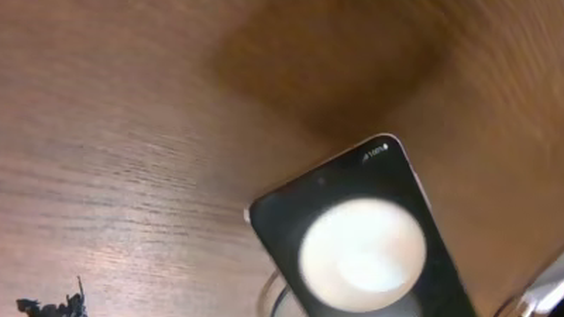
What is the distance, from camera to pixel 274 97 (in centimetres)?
22.3

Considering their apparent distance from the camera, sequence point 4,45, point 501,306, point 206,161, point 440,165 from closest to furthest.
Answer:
point 4,45 < point 206,161 < point 440,165 < point 501,306

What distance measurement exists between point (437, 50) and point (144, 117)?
159mm

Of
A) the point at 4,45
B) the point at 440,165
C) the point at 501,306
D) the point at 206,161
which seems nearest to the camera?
the point at 4,45

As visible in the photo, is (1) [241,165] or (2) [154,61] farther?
(1) [241,165]

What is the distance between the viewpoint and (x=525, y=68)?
0.293m

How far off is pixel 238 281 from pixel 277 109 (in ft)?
0.406

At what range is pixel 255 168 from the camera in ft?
0.799

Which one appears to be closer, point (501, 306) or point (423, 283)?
point (423, 283)

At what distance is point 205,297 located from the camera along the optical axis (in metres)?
0.287

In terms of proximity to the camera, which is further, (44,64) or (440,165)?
(440,165)

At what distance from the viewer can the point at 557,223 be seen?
0.469 metres

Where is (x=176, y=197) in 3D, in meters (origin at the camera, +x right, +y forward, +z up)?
(-0.052, 0.233, -0.020)

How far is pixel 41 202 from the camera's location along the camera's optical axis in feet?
0.667

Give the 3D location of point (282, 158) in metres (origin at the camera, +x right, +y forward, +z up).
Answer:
(0.001, 0.248, 0.000)

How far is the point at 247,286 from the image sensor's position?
0.299 metres

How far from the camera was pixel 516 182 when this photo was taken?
377mm

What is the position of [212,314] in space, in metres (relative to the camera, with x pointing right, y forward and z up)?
(-0.045, 0.300, -0.103)

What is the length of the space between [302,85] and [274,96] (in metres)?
0.015

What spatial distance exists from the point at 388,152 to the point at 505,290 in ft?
1.394

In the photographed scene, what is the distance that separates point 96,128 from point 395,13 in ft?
0.486

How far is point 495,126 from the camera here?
12.42 inches

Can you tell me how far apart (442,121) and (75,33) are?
21.3 cm
